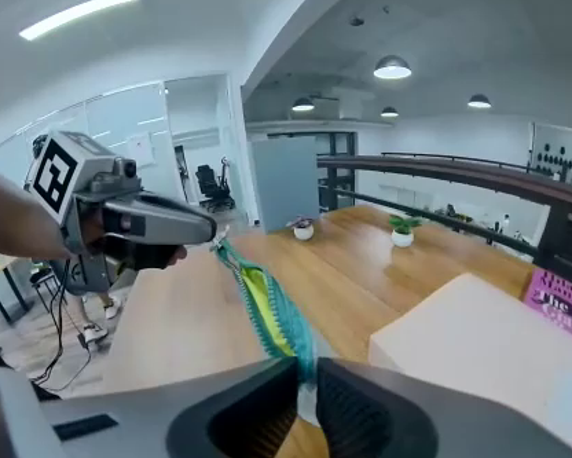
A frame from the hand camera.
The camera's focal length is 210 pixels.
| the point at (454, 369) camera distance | 0.15 metres |
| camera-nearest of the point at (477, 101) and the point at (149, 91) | The point at (149, 91) |
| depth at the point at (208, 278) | 0.52 metres |
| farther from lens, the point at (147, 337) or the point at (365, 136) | The point at (365, 136) |
